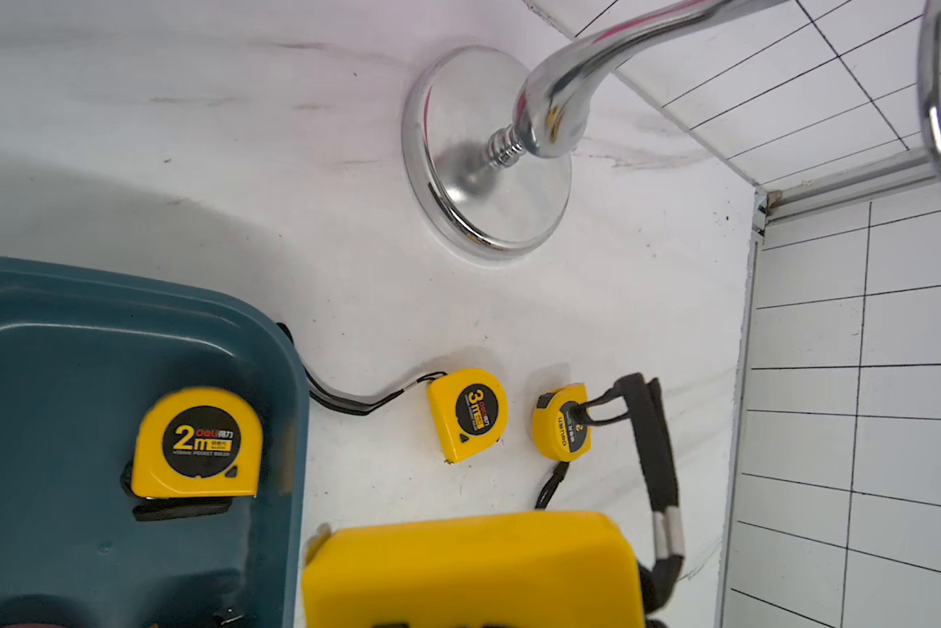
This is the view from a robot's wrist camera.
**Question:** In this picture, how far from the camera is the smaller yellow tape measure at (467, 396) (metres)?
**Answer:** 0.343 metres

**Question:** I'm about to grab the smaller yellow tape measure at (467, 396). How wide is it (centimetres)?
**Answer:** 5.7 centimetres

